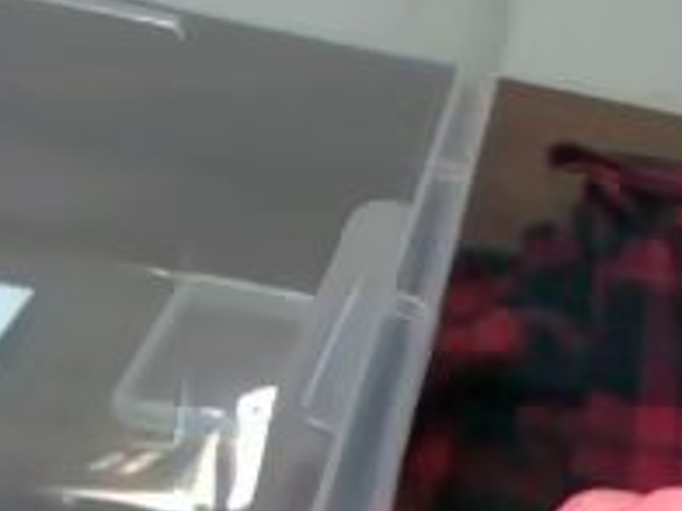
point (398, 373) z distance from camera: 212 millimeters
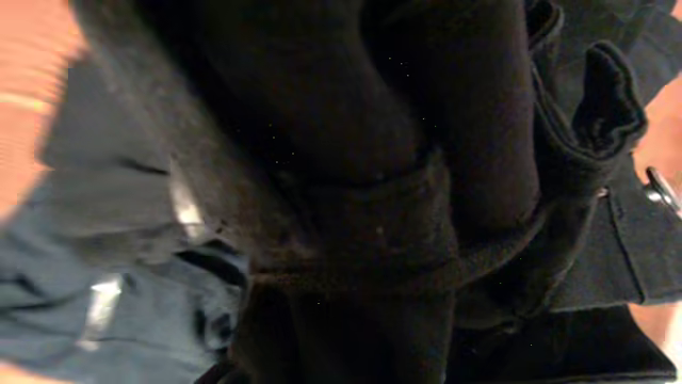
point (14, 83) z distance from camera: 266 millimeters
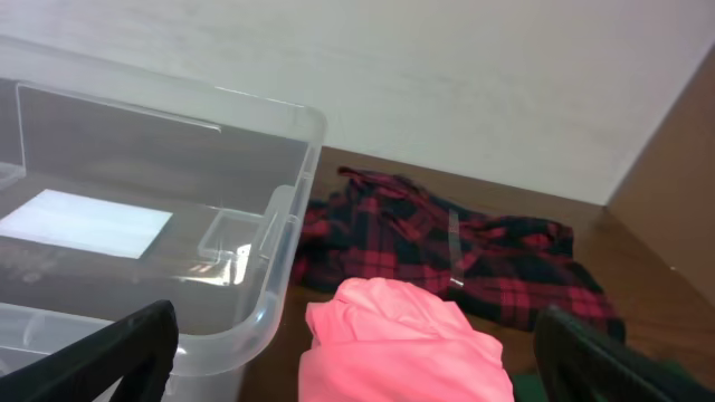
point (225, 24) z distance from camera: 527 millimeters
